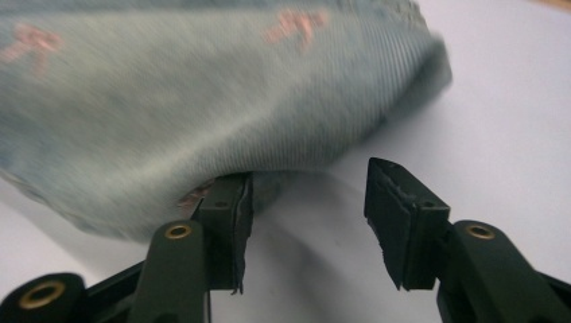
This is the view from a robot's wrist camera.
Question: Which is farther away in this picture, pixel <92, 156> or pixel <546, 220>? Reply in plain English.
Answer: My answer is pixel <546, 220>.

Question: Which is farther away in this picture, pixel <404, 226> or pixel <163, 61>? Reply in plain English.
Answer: My answer is pixel <163, 61>.

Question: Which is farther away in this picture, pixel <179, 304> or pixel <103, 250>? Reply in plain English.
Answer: My answer is pixel <103, 250>.

